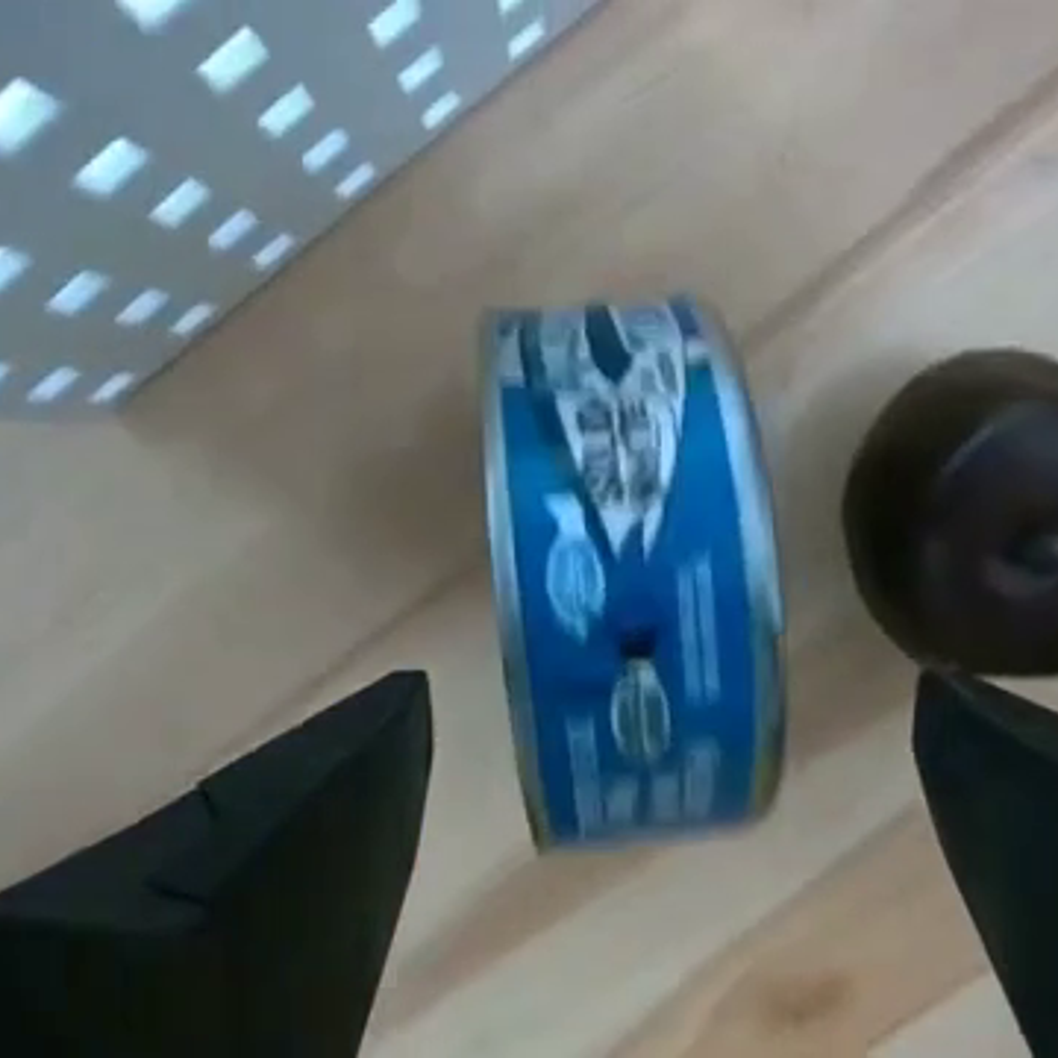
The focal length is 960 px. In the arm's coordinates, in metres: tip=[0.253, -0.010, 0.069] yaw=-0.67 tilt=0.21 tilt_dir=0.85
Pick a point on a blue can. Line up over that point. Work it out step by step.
Blue can: pixel (627, 486)
Going straight down, the gripper lands at: (678, 694)
Offset right in the image ~ -0.006 m
Offset up in the image ~ 0.024 m
Image right, in the arm's axes = (cos(yaw), sin(yaw)) = (cos(-0.67), sin(-0.67)) = (0.784, -0.621)
Image up, in the arm's axes = (-sin(yaw), cos(yaw)) = (0.621, 0.784)
Move = offset right * image right + offset up * image up = -0.006 * (0.784, -0.621) + 0.024 * (0.621, 0.784) = (0.010, 0.023) m
Goal = tip + move = (0.253, -0.010) + (0.010, 0.023) = (0.263, 0.013) m
Distance to move = sqrt(0.010**2 + 0.023**2) = 0.025 m
Already lined up (within 0.02 m)? 0.025 >= 0.02, so no
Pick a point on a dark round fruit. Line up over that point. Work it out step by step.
Dark round fruit: pixel (1018, 495)
Going straight down, the gripper lands at: (678, 694)
Offset right in the image ~ 0.055 m
Offset up in the image ~ 0.021 m
Image right, in the arm's axes = (cos(yaw), sin(yaw)) = (cos(-0.67), sin(-0.67)) = (0.784, -0.621)
Image up, in the arm's axes = (-sin(yaw), cos(yaw)) = (0.621, 0.784)
Move = offset right * image right + offset up * image up = 0.055 * (0.784, -0.621) + 0.021 * (0.621, 0.784) = (0.056, -0.018) m
Goal = tip + move = (0.253, -0.010) + (0.056, -0.018) = (0.309, -0.028) m
Distance to move = sqrt(0.056**2 + (-0.018)**2) = 0.059 m
Already lined up (within 0.02 m)? 0.059 >= 0.02, so no
